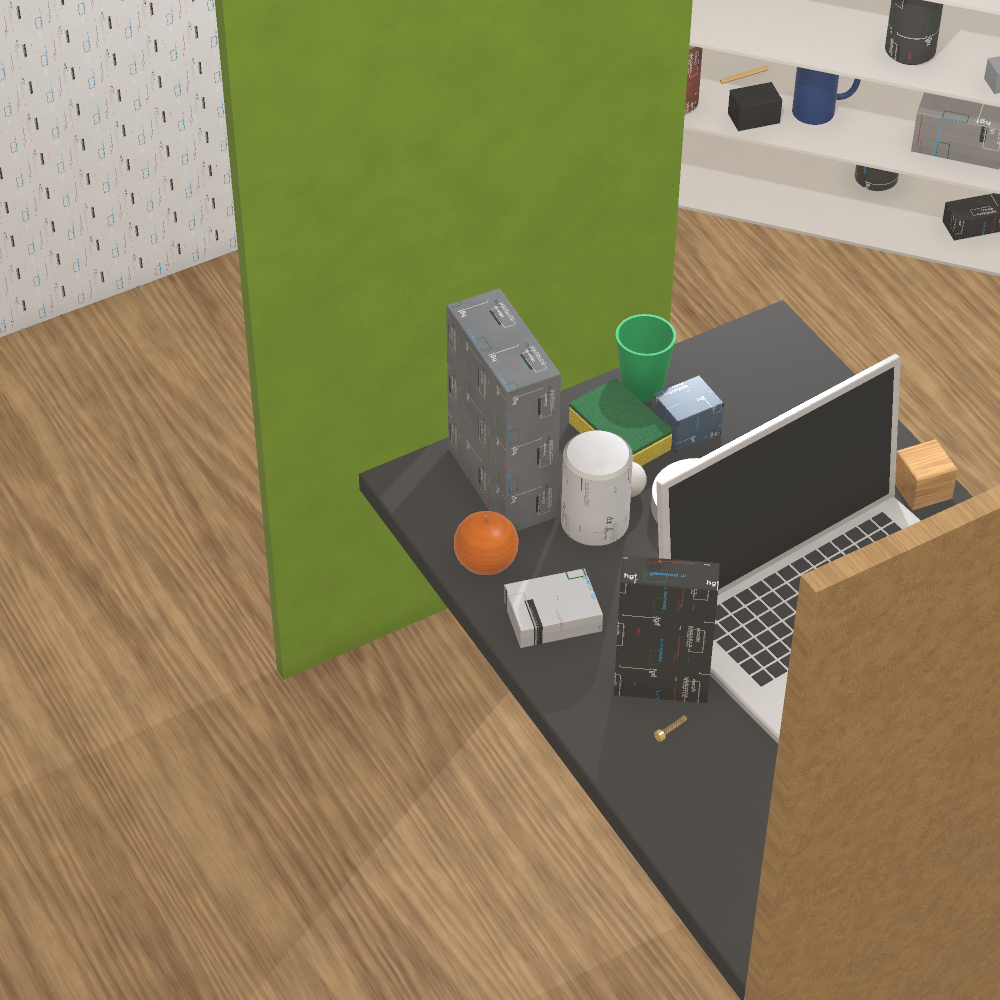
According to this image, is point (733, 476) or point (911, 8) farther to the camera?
point (911, 8)

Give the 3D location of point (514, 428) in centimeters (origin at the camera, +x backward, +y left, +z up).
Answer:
(-270.2, -1.5, 7.4)

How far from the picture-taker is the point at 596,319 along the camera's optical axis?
3.314m

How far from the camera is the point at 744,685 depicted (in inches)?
104.76

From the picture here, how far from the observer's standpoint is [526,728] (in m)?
3.413

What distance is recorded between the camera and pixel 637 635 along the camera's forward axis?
2.593m

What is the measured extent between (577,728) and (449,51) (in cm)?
77.7

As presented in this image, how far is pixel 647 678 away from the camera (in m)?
2.640

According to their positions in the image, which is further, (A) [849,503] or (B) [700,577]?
(A) [849,503]

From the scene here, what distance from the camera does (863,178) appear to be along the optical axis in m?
4.135

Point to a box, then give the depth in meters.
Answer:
(553, 608), 2.708 meters

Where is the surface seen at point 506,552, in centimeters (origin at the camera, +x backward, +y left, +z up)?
(-274.2, -0.7, -5.5)

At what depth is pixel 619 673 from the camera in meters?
2.639

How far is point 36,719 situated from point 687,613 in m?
1.184

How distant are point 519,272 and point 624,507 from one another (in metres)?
0.502

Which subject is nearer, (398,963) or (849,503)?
(849,503)

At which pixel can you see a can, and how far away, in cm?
[596,487], 273.5 cm

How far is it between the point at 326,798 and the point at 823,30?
142.3 cm

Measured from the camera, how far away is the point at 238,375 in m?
3.864
